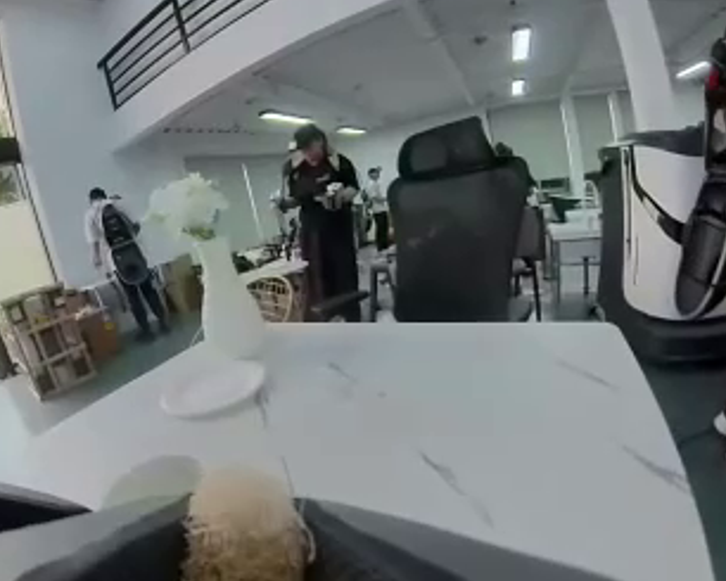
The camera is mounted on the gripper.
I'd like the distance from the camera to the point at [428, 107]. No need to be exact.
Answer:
233 inches or so.
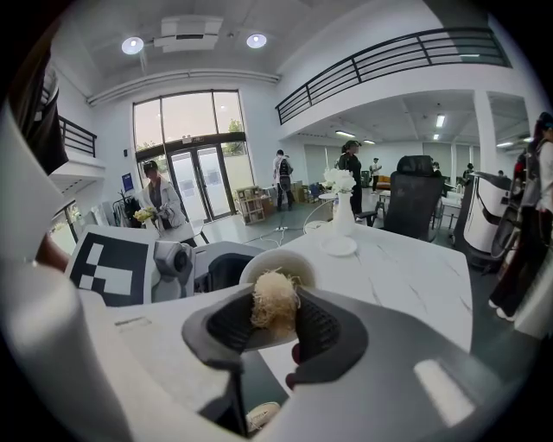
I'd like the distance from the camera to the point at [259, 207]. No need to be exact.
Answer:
129 inches or so.
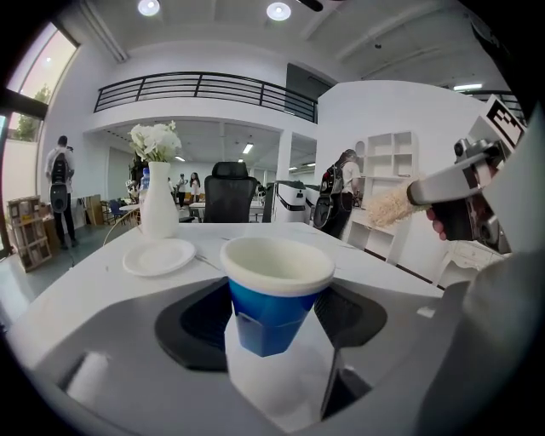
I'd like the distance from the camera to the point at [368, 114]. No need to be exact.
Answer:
64 inches or so.
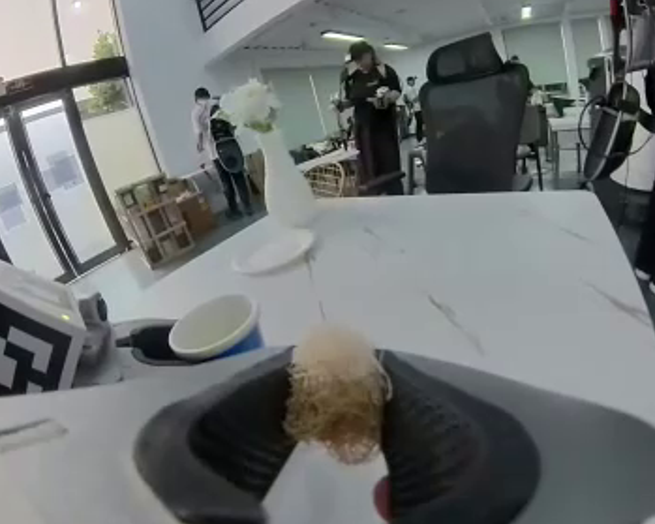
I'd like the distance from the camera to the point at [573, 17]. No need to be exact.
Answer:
120 inches or so.
